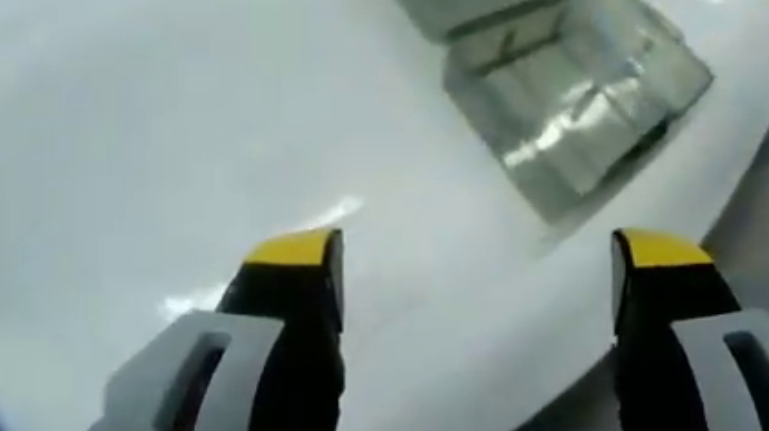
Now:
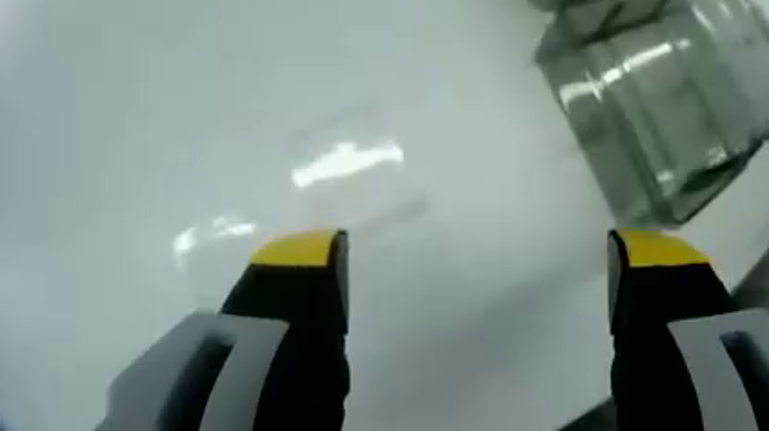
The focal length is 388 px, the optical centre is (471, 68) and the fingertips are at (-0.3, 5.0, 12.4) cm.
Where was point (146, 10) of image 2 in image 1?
[109, 84]
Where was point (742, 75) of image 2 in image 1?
[646, 70]
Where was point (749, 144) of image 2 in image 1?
[656, 128]
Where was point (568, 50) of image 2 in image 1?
[471, 77]
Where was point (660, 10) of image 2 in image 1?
[558, 29]
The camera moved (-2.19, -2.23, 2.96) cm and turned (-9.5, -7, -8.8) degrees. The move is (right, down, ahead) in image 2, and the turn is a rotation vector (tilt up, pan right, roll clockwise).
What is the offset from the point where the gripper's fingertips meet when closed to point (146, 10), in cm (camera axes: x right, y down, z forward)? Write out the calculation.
Same point in image 1: (109, 84)
Lens distortion: too large to triangulate
Depth: about 17.8 cm
Right of the camera: about -20.5 cm
Down from the camera: about -3.7 cm
From the fingertips = (right, down, depth) - fingertips = (-20.5, -3.7, 17.8) - (-0.3, 5.0, 12.4) = (-20.2, -8.7, 5.4) cm
Is that point where the fingertips would close? no
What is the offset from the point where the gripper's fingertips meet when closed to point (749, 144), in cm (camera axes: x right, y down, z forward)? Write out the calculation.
Same point in image 1: (656, 128)
Lens distortion: too large to triangulate
Depth: about 17.1 cm
Right of the camera: about 15.5 cm
Down from the camera: about 4.2 cm
From the fingertips = (right, down, depth) - fingertips = (15.5, 4.2, 17.1) - (-0.3, 5.0, 12.4) = (15.8, -0.8, 4.7) cm
Is that point where the fingertips would close? no
